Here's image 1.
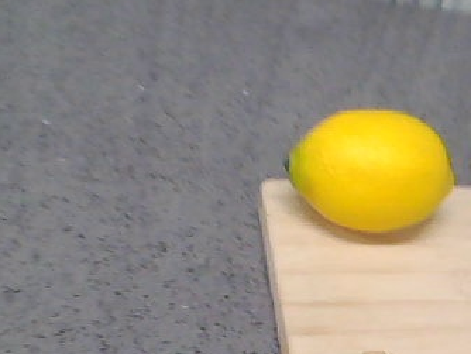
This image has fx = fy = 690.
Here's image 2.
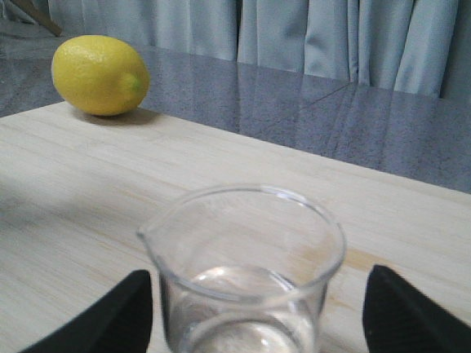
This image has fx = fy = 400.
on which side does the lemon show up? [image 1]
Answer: Right.
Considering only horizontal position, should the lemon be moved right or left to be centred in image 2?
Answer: Right.
